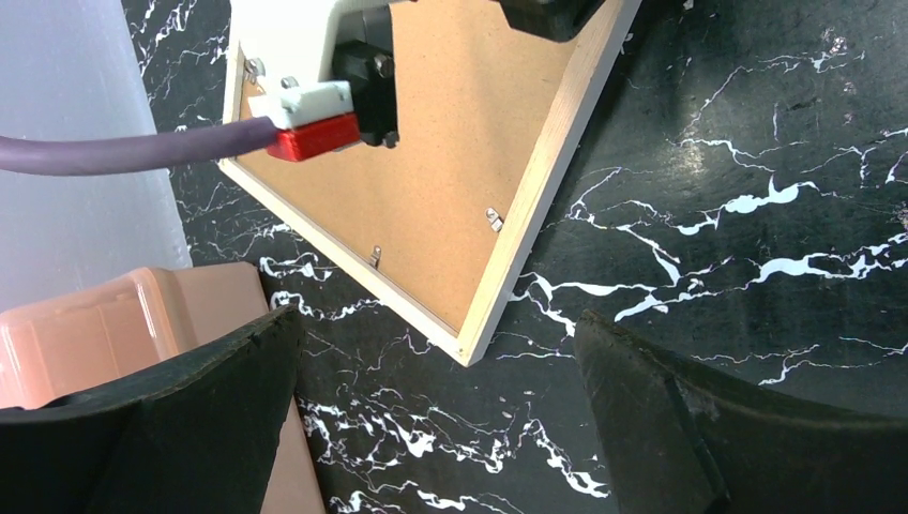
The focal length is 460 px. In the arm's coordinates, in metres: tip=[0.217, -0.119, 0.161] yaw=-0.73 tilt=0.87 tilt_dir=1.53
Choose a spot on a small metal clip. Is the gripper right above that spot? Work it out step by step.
Small metal clip: at (496, 222)
Going straight down, the gripper lands at: (597, 242)
Offset right in the picture ≈ -0.061 m
Offset up in the picture ≈ 0.006 m
Picture right, in the arm's axes = (cos(yaw), sin(yaw)) = (cos(-0.73), sin(-0.73)) = (0.745, -0.667)
Picture up, in the arm's axes = (-sin(yaw), cos(yaw)) = (0.667, 0.745)
Move = offset right × picture right + offset up × picture up = -0.061 × (0.745, -0.667) + 0.006 × (0.667, 0.745) = (-0.041, 0.045) m
Target = tip + move = (0.217, -0.119) + (-0.041, 0.045) = (0.176, -0.074) m
Length of the move = √((-0.041)² + 0.045²) = 0.061 m
Lined up (within 0.02 m)? 0.061 ≥ 0.02, so no
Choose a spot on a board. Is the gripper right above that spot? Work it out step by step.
Board: at (499, 88)
Going straight down, the gripper lands at: (597, 242)
Offset right in the picture ≈ -0.062 m
Offset up in the picture ≈ 0.086 m
Picture right, in the arm's axes = (cos(yaw), sin(yaw)) = (cos(-0.73), sin(-0.73)) = (0.745, -0.667)
Picture up, in the arm's axes = (-sin(yaw), cos(yaw)) = (0.667, 0.745)
Move = offset right × picture right + offset up × picture up = -0.062 × (0.745, -0.667) + 0.086 × (0.667, 0.745) = (0.011, 0.105) m
Target = tip + move = (0.217, -0.119) + (0.011, 0.105) = (0.228, -0.014) m
Length of the move = √(0.011² + 0.105²) = 0.106 m
Lined up (within 0.02 m)? 0.106 ≥ 0.02, so no
